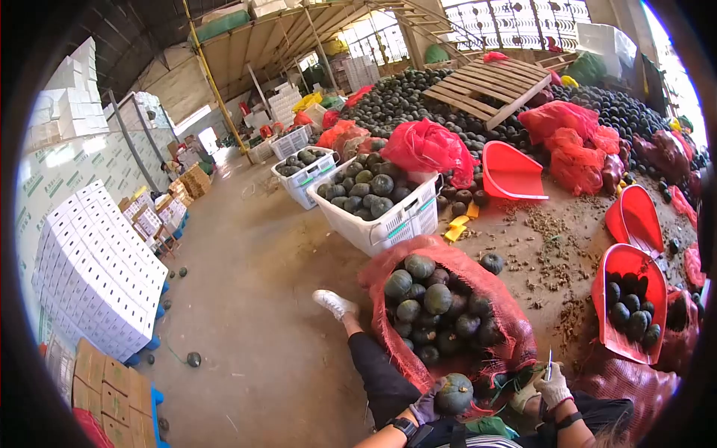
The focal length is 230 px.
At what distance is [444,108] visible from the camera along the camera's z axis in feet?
6.231

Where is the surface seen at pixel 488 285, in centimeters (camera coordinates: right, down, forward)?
(46.2, 24.6, 75.5)

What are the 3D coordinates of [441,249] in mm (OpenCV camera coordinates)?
(290, 114, 848)

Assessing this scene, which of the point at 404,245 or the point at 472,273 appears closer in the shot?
the point at 472,273

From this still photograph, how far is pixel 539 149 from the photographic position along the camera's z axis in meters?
1.206

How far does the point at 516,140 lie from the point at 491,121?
10.17 inches

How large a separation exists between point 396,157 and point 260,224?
127.8cm

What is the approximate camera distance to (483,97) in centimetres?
175.1

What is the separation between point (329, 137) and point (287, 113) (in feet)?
9.282

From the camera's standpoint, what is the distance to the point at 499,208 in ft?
3.728

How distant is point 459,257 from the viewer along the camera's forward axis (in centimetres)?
83.8

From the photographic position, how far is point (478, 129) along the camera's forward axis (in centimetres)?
161.9

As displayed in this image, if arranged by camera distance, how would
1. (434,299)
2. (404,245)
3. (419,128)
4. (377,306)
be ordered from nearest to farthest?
1. (434,299)
2. (377,306)
3. (404,245)
4. (419,128)

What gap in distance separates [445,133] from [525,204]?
0.610 meters

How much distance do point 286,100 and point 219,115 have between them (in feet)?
12.194

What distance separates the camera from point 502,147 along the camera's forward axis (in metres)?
1.095

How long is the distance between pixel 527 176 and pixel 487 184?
253mm

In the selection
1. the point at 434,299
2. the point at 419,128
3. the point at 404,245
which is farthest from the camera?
the point at 419,128

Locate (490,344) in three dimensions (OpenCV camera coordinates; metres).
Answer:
(0.398, 0.396, 0.576)

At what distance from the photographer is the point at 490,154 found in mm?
1092

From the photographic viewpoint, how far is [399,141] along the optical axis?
3.437 ft

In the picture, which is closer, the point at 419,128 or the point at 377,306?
the point at 377,306

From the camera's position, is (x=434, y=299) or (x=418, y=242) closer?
(x=434, y=299)
